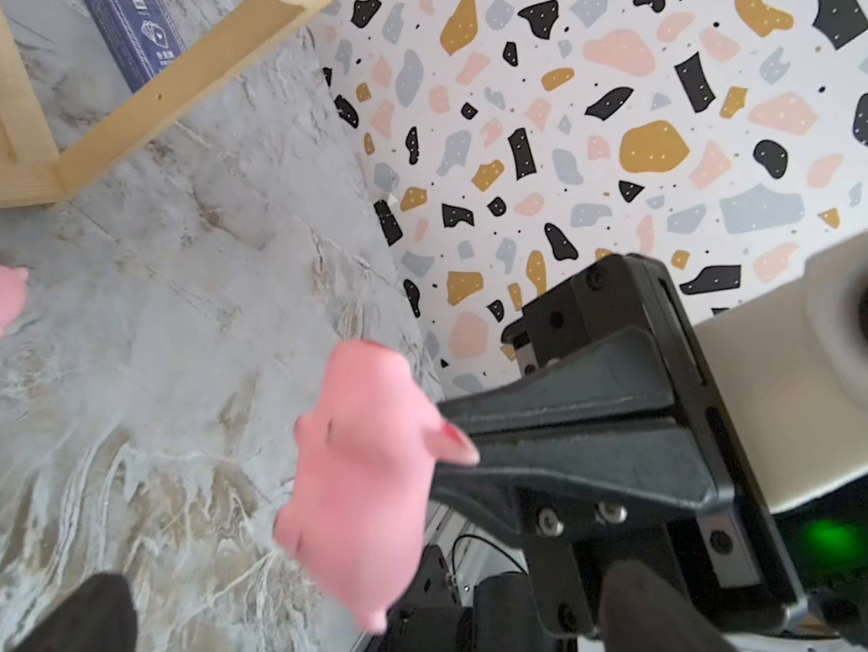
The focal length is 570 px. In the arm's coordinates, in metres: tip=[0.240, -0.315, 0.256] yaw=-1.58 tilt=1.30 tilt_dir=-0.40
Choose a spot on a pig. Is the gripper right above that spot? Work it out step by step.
Pig: pixel (373, 433)
Going straight down, the gripper lands at: (320, 600)
Gap right in the image ≈ -0.006 m (measured parallel to the ground, though from here the point appears right of the landing spot)
Gap up in the image ≈ 0.023 m
Image right, in the arm's axes = (cos(yaw), sin(yaw)) = (cos(-1.58), sin(-1.58)) = (-0.009, -1.000)
Image up, in the arm's axes = (-sin(yaw), cos(yaw)) = (1.000, -0.009)
Move = gap right * image right + gap up * image up = -0.006 * (-0.009, -1.000) + 0.023 * (1.000, -0.009) = (0.023, 0.006) m
Target = tip + move = (0.240, -0.315) + (0.023, 0.006) = (0.263, -0.309) m
Distance to move = sqrt(0.023^2 + 0.006^2) = 0.024 m
Lined up (within 0.02 m)? 0.024 >= 0.02, so no
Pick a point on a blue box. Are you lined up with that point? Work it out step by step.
Blue box: pixel (122, 3)
Going straight down, the gripper lands at: (320, 600)
Gap right in the image ≈ -0.009 m
Gap up in the image ≈ 0.373 m
Image right, in the arm's axes = (cos(yaw), sin(yaw)) = (cos(-1.58), sin(-1.58)) = (-0.009, -1.000)
Image up, in the arm's axes = (-sin(yaw), cos(yaw)) = (1.000, -0.009)
Move = gap right * image right + gap up * image up = -0.009 * (-0.009, -1.000) + 0.373 * (1.000, -0.009) = (0.373, 0.006) m
Target = tip + move = (0.240, -0.315) + (0.373, 0.006) = (0.613, -0.309) m
Distance to move = sqrt(0.373^2 + 0.006^2) = 0.373 m
Lined up (within 0.02 m)? 0.373 >= 0.02, so no
